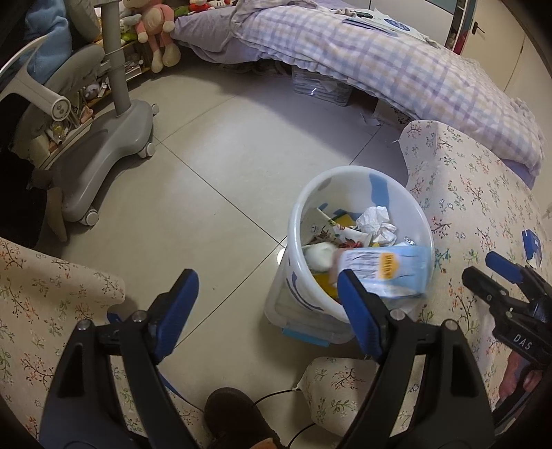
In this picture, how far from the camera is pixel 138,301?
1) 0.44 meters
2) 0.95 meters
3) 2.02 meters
1)
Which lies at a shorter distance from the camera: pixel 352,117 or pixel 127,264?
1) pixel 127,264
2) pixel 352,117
1)
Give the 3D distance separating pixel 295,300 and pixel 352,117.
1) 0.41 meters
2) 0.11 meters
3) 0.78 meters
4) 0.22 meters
3)
